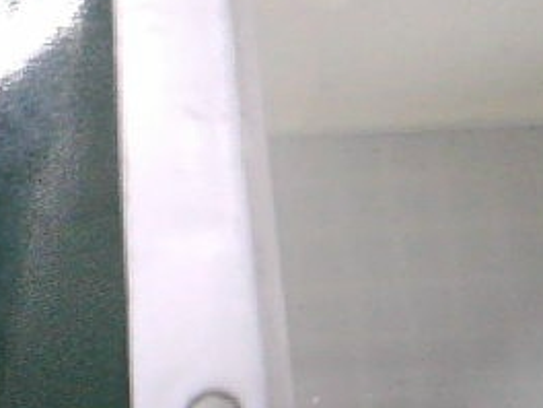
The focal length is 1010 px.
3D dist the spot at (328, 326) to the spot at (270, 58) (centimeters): 10
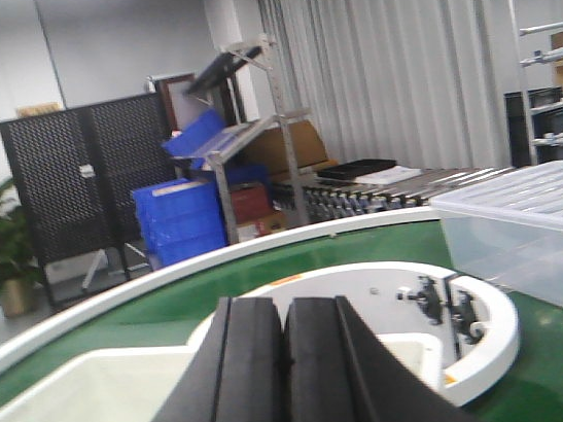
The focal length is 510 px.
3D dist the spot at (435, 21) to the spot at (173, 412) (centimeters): 299
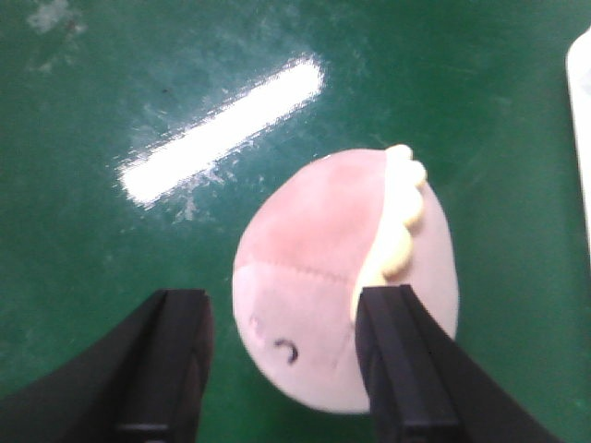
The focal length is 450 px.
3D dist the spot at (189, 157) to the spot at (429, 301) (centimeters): 14
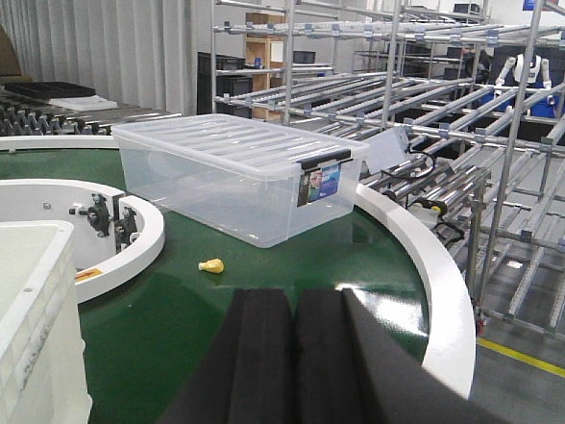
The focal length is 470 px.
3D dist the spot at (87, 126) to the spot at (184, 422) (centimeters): 245
